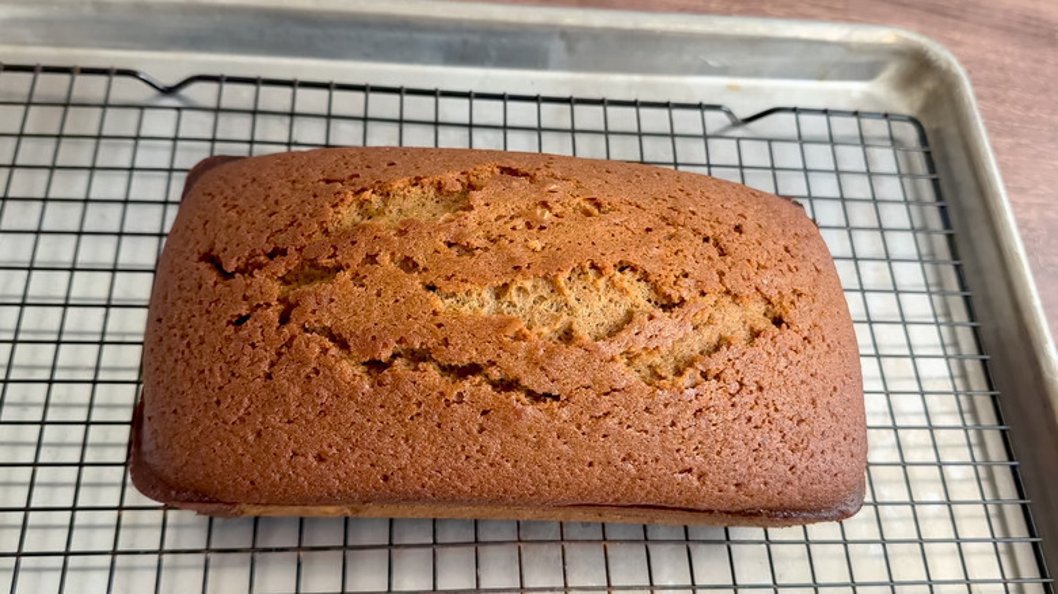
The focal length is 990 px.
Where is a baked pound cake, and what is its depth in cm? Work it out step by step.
Pixel: (494, 343)
Edges: (147, 327), (857, 365)
Apparent span = √((857 − 147)² + (365 − 327)²) = 711 px
True span ≈ 22.0 cm
Depth = focal length × true span ÷ apparent span = 990 × 22.0 ÷ 711 = 30.6 cm
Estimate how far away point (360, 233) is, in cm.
30.8
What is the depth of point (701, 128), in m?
0.419
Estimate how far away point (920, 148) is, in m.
0.414
